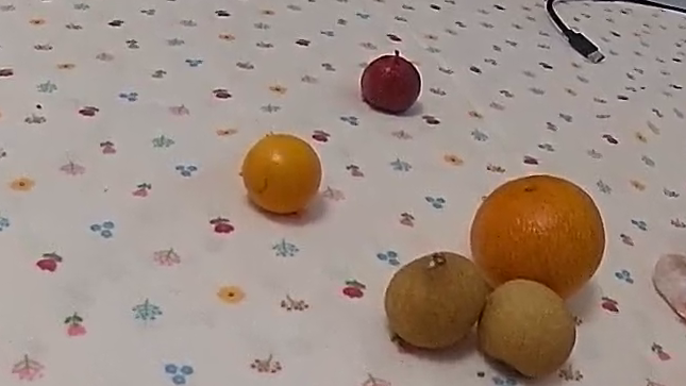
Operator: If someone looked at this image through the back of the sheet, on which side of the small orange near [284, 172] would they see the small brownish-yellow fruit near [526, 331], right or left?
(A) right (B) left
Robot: (B)
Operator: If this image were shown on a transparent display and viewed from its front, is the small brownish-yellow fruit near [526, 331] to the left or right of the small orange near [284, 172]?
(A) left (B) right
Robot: (B)
